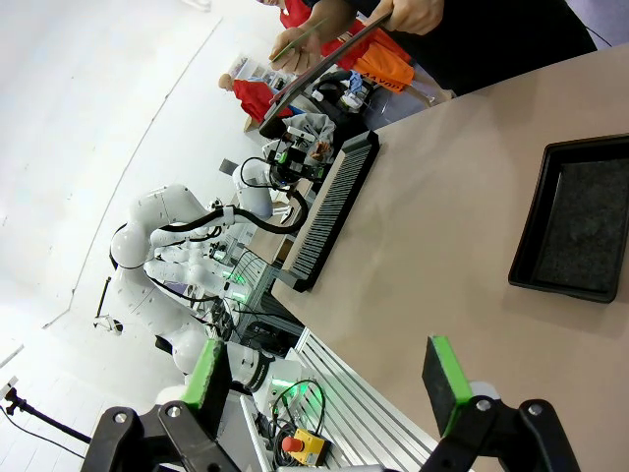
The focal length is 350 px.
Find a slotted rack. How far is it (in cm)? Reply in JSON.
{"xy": [329, 210], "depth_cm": 98.9}
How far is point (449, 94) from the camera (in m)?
2.542
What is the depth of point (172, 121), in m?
4.764
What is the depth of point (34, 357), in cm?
289.0
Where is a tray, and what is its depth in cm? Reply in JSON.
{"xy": [575, 221], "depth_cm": 31.7}
